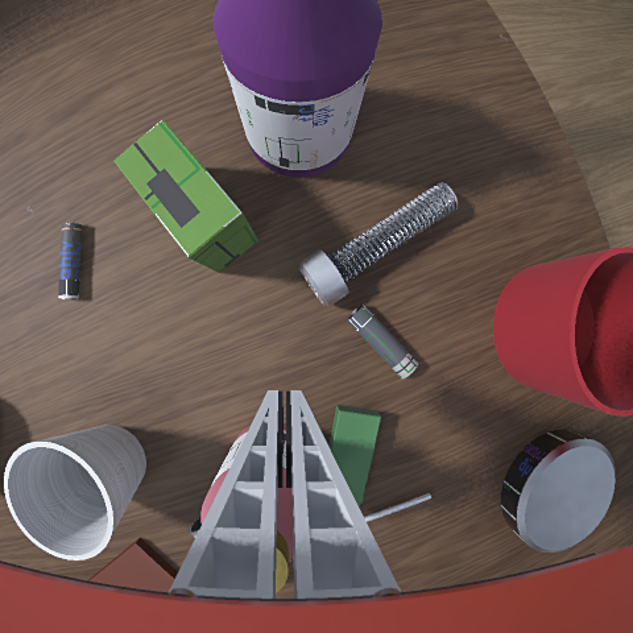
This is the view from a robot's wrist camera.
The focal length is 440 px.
how far ahead along the gripper direction is the cup seen at (x=70, y=493)
Answer:
5.4 centimeters
left or right of the gripper, the battery seen at (x=70, y=261)?
Answer:
Left
is it lined up with the battery seen at (x=383, y=342) within 3 centimeters or not
Answer:
No
What move in the plane perpendicular to the gripper's axis makes the tool tip face the box seen at (x=186, y=198) head-on?
Answer:
4.5 centimeters to the left and 8.0 centimeters up
In the gripper frame, how far must I translate up or down so I'm aligned with the mug seen at (x=608, y=329)?
Answer:
0.6 centimeters up
For pointing straight at the block seen at (x=355, y=445), is the needed shift up or down in the camera frame?
Answer:
Down
What is the forward (approach-axis) distance from the jaw tips to the mug seen at (x=608, y=329)?
Answer:
8.0 centimeters
